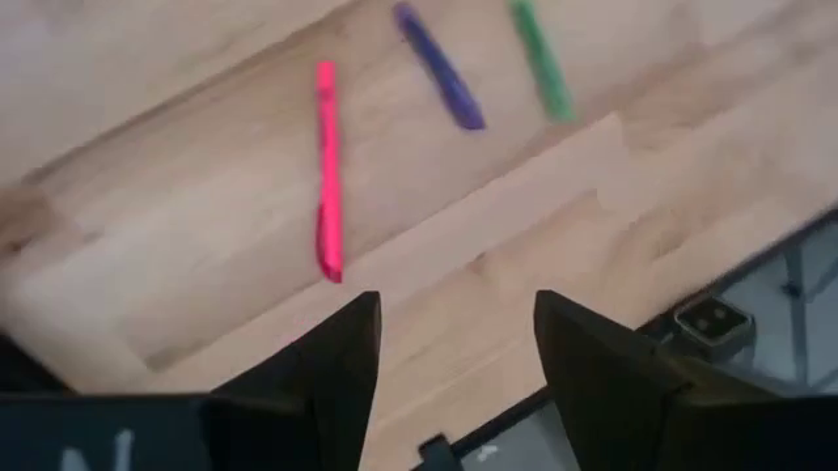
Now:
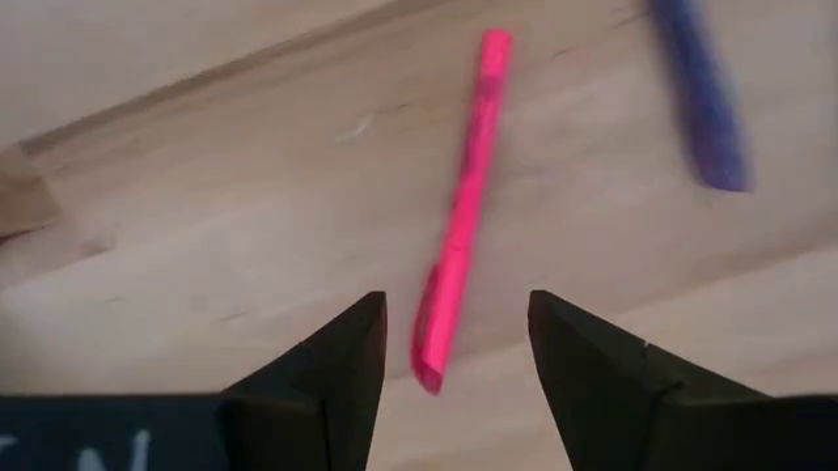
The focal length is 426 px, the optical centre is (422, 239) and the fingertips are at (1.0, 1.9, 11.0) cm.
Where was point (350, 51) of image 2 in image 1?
[239, 85]
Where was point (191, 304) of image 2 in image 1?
[168, 261]
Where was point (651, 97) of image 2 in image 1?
[422, 85]
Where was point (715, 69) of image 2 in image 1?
[450, 65]
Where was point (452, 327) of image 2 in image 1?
[340, 240]
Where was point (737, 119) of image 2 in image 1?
[470, 89]
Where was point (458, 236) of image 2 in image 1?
[330, 184]
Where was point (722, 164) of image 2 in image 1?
[466, 115]
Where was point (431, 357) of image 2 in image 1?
[331, 261]
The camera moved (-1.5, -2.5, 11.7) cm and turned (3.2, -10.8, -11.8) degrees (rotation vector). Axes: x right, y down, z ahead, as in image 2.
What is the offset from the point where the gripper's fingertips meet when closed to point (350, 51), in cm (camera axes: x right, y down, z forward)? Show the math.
Match in image 1: (239, 85)
Lens distortion: small
Corrected for the turn = (239, 85) rotated by (-3.2, 10.8, 11.8) degrees = (360, 95)
Parallax in y = 95 - 51 = 44 px
Pixels from centre = 95 - 239 = -144 px
Depth = (focal length * move down - pixels from centre * move ahead) / parallax = (426 * (-2.5) - (-144) * 11.7) / 44 = (-1065 - (-1684.8)) / 44 = 619.8 / 44 = 14.1 cm
Right of the camera = (x - centre x) * depth / focal length = (350 - 422) * 14.1 / 426 = -2.4 cm
Down from the camera = (y - centre y) * depth / focal length = (51 - 239) * 14.1 / 426 = -6.2 cm
From the fingertips = (right, down, depth) - fingertips = (-2.4, -6.2, 14.1) - (1.0, 1.9, 11.0) = (-3.4, -8.1, 3.1) cm
Between the fingers? no
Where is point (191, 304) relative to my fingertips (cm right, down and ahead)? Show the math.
Match in image 1: (168, 261)
Lens distortion: small
Corrected for the turn = (168, 261) rotated by (-3.2, 10.8, 11.8) degrees = (265, 242)
Parallax in x = 265 - 191 = 74 px
Pixels from centre = 265 - 422 = -157 px
Depth = (focal length * move right - pixels from centre * move ahead) / parallax = (426 * (-1.5) - (-157) * 11.7) / 74 = (-639 - (-1836.9)) / 74 = 1197.9 / 74 = 16.2 cm
Right of the camera = (x - centre x) * depth / focal length = (191 - 422) * 16.2 / 426 = -8.8 cm
Down from the camera = (y - centre y) * depth / focal length = (304 - 239) * 16.2 / 426 = 2.5 cm
From the fingertips = (right, down, depth) - fingertips = (-8.8, 2.5, 16.2) - (1.0, 1.9, 11.0) = (-9.8, 0.6, 5.2) cm
Between the fingers? no
